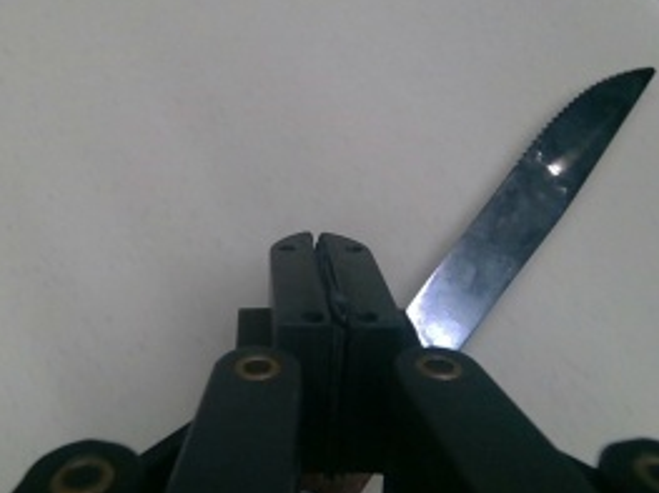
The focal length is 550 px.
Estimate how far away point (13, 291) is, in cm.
10.8
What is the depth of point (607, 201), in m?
0.134
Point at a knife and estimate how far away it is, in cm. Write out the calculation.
Position in the image: (522, 211)
Edges: (505, 180), (557, 220)
Size in the image = √((557 − 505)² + (220 − 180)²) = 66 px
Actual size ≈ 1.5 cm
Depth = focal length × actual size / size in the image = 550 × 1.5 / 66 = 12.5 cm
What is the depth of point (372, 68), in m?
0.142
